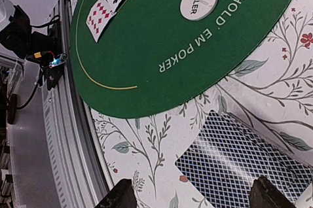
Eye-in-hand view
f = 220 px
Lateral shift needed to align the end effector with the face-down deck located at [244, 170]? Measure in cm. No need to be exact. Best guess: 4 centimetres to the right.
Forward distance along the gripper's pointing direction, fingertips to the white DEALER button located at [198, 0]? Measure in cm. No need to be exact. Around 19 centimetres to go.
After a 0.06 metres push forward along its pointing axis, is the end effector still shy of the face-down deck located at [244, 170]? No
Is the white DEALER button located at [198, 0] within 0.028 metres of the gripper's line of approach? No
